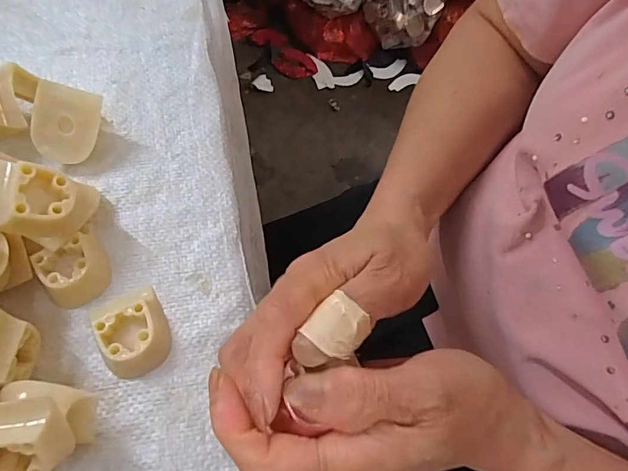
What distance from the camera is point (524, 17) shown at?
26.5 cm

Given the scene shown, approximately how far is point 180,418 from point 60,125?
0.192m

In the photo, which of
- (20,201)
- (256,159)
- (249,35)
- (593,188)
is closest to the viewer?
(593,188)

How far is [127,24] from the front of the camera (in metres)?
0.339

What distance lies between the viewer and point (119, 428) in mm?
240

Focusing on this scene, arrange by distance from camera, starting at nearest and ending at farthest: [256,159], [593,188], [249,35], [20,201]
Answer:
[593,188] < [20,201] < [256,159] < [249,35]

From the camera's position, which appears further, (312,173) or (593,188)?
(312,173)

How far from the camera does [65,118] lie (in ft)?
0.920

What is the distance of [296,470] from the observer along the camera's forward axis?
15.9 cm

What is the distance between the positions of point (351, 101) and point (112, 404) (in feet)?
3.598

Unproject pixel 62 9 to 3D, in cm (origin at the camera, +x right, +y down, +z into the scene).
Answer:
(-19.0, -17.0, 34.0)

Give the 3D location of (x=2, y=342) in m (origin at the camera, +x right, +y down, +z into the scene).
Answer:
(-0.152, 0.052, 0.219)

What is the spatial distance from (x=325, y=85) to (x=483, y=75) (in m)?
0.993

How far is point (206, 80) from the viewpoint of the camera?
0.328 metres

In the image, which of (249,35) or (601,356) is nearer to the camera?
(601,356)

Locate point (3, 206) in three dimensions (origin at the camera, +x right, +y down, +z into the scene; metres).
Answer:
(-0.159, -0.015, 0.230)

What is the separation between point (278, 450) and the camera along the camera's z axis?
0.530 feet

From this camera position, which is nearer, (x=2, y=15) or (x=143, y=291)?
(x=143, y=291)

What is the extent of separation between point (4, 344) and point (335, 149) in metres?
0.993

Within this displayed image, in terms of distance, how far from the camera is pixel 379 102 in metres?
1.228

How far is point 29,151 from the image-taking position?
29.6cm

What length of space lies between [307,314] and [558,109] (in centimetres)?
15.9

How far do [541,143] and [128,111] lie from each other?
0.259 m
